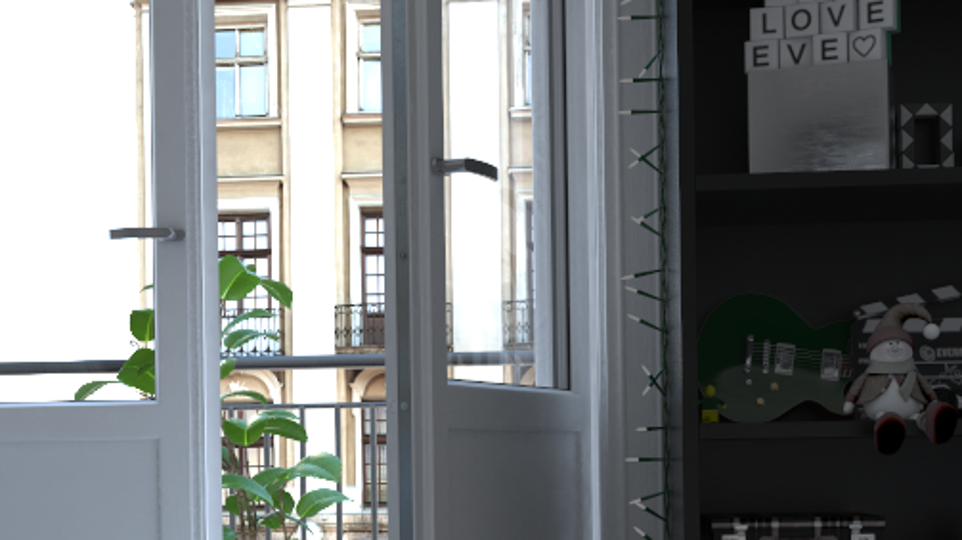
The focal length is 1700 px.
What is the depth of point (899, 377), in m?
1.97
